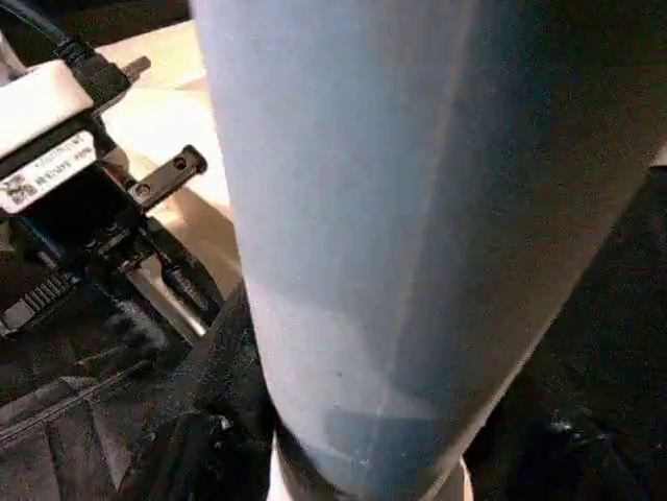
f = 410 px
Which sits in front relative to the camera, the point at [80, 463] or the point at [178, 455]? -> Depth-wise, of the point at [80, 463] and the point at [178, 455], the nearer is the point at [178, 455].
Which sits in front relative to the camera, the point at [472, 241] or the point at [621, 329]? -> Depth-wise, of the point at [472, 241] and the point at [621, 329], the nearer is the point at [472, 241].
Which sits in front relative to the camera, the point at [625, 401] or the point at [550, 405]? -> Depth-wise, of the point at [625, 401] and the point at [550, 405], the nearer is the point at [550, 405].
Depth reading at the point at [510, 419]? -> The point at [510, 419] lies at roughly 79 mm from the camera.
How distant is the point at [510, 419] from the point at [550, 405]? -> A string stretched from the point at [550, 405] to the point at [510, 419] would measure 8 mm.
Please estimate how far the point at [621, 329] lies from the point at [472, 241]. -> Going straight from the point at [621, 329] to the point at [472, 241] covers 260 mm.
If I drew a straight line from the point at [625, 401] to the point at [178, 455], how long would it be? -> The vector from the point at [625, 401] to the point at [178, 455] has a length of 239 mm.
